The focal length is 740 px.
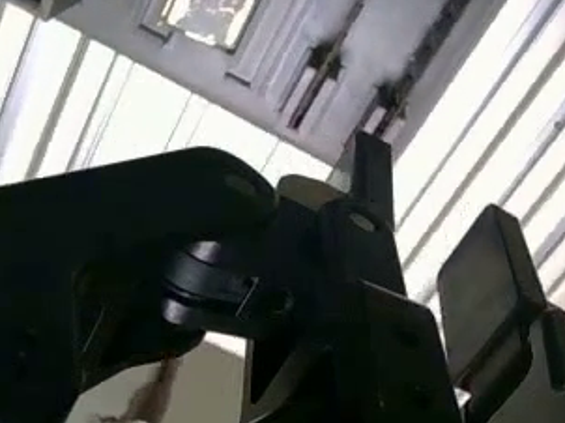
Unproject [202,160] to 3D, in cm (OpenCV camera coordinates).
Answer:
(-1.1, -0.7, 11.1)

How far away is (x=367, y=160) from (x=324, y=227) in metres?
0.028

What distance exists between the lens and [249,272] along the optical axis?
10.0 centimetres

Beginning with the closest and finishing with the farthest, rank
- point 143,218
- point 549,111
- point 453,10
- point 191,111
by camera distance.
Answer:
point 143,218 → point 453,10 → point 549,111 → point 191,111

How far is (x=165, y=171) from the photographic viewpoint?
0.106 meters

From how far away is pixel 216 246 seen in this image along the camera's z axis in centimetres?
10.0

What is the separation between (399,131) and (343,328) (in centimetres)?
28.4

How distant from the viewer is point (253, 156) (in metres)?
0.388

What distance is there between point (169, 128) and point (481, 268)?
0.272 metres

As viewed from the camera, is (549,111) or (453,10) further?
(549,111)

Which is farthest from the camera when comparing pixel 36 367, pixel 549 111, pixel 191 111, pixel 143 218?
pixel 191 111

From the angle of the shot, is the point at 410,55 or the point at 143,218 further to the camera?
the point at 410,55

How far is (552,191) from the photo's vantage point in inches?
14.62

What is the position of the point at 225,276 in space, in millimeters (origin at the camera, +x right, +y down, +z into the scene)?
(-7, 9, 100)

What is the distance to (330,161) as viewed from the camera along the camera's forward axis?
1.226 ft

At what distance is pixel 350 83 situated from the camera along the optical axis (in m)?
0.351

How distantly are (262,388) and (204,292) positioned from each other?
0.052 feet

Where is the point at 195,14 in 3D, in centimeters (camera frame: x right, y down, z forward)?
(-3.7, -8.7, 33.9)

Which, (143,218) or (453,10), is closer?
(143,218)

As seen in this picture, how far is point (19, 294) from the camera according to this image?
7.9cm

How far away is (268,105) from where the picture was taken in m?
0.361

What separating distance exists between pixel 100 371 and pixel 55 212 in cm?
2.0

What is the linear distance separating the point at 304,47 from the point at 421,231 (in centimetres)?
11.8
